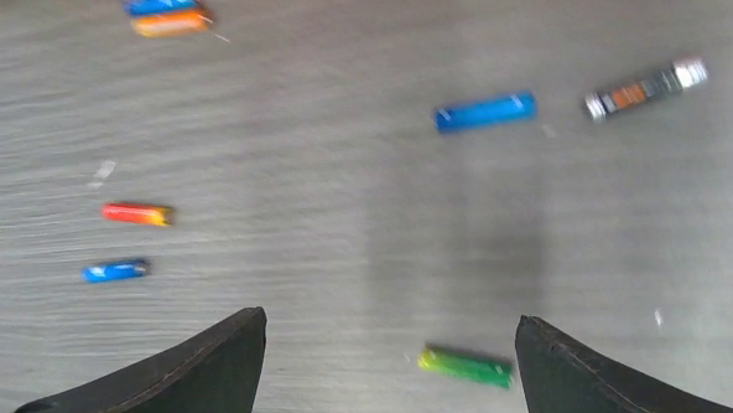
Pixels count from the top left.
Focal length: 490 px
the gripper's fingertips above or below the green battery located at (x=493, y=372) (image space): Above.
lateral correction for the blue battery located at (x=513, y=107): Right.
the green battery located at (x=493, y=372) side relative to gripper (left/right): Right.
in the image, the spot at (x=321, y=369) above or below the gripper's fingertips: Below.
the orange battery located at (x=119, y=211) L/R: Left.
